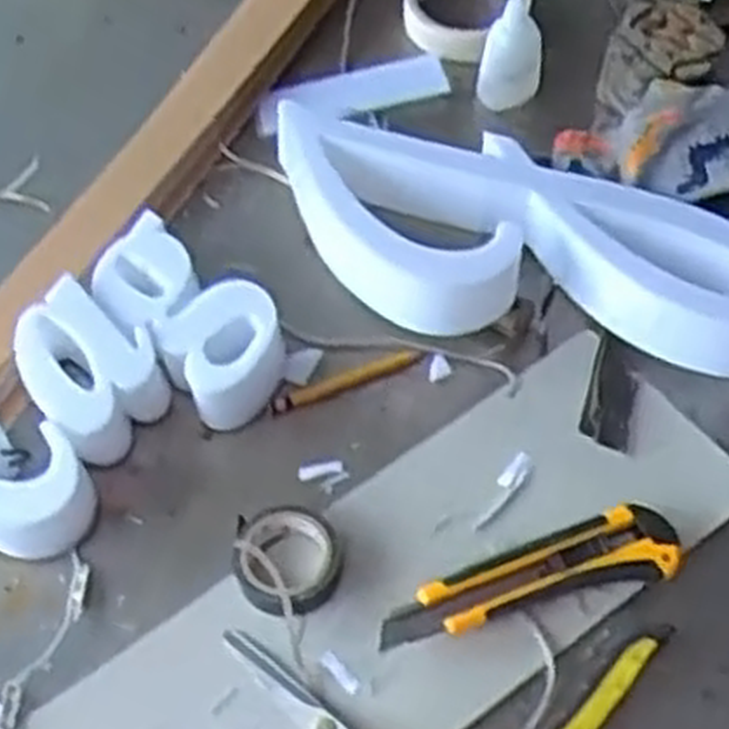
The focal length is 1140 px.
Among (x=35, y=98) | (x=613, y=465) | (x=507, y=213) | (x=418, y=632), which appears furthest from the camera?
(x=35, y=98)

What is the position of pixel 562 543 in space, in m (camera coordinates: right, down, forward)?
(0.103, 0.093, 0.597)

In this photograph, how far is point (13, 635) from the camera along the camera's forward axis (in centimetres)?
59.6

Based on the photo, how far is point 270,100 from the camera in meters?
0.78

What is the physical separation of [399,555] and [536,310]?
181mm

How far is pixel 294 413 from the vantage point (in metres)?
0.67

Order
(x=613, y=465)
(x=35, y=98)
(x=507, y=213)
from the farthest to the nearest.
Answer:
(x=35, y=98) > (x=507, y=213) > (x=613, y=465)

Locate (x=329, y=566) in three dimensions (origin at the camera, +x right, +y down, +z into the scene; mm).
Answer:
(-18, 106, 596)

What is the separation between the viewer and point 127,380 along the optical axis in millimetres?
637

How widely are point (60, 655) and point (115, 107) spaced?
0.39 metres

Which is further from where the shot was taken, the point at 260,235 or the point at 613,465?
the point at 260,235

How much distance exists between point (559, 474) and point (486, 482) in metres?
0.04

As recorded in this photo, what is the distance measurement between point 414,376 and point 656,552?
0.18 m

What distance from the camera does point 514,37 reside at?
2.446 feet

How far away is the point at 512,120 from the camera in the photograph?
810 mm

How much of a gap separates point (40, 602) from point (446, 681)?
8.63 inches

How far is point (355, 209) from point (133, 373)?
6.29 inches

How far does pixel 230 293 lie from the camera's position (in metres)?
0.66

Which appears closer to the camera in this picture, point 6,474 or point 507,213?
point 6,474

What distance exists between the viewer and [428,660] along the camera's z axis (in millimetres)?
583

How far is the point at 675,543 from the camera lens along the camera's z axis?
604 mm

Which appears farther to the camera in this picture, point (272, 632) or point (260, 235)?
point (260, 235)

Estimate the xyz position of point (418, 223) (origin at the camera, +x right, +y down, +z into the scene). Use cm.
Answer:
(3.4, -9.0, 73.8)
